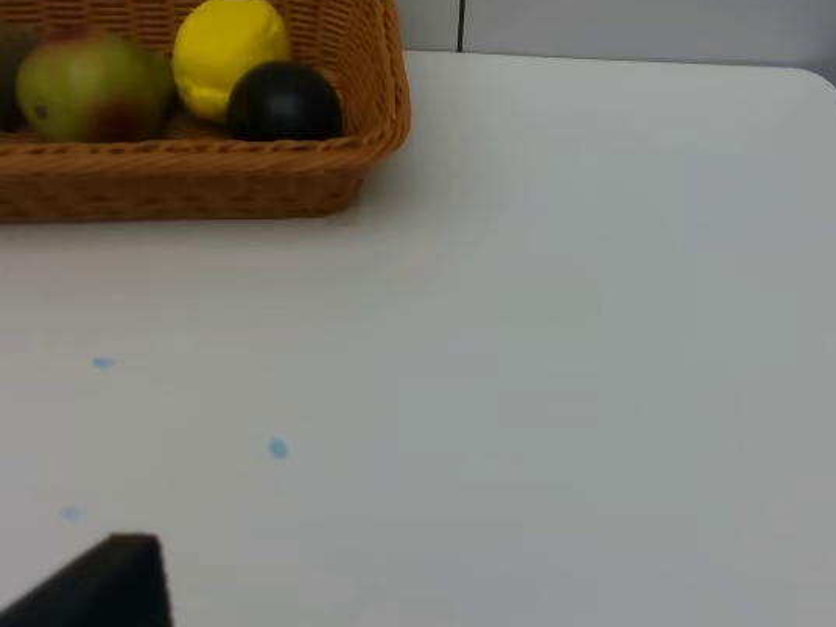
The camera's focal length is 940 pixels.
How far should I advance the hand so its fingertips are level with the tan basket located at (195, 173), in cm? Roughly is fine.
Along the gripper's pointing direction, the tan basket located at (195, 173) lies ahead of the fingertips by 38 cm.
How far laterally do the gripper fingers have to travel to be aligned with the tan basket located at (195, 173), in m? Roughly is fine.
The side-to-side move that centers the gripper on the tan basket located at (195, 173) is 0.16 m to the left.
